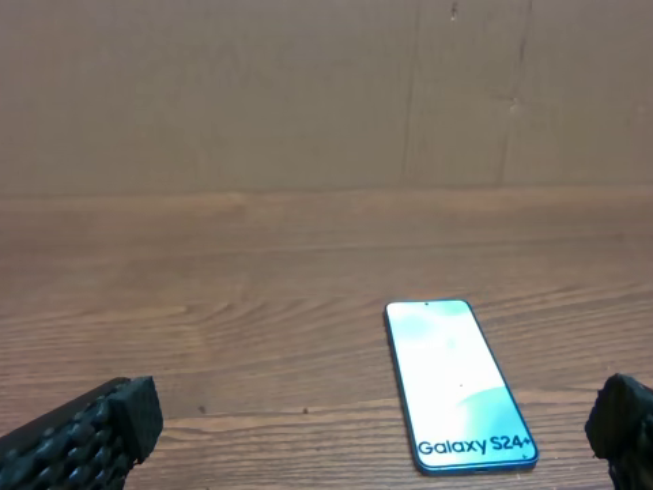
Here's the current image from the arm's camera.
Question: From the camera, how far is the surface at [384, 30] in inches?
Answer: 21.1

Question: how far away is the brown cardboard wall at pixel [332, 95] from the surface at [234, 418]
(in inches)
Answer: 16.4

Question: From the camera's viewpoint, is the brown cardboard wall at pixel [332, 95] closer in than the surface at [234, 418]? Reply YES or NO.
Answer: NO

Question: Could you estimate how far the surface at [124, 451] is from the camera in inches?
Answer: 3.5

Question: Say whether the surface at [650, 237] sits closer to the lens than the surface at [479, 147] does. Reply YES or NO.
Answer: YES

Question: please estimate depth for the surface at [113, 142]
(in inches)
Answer: 22.8

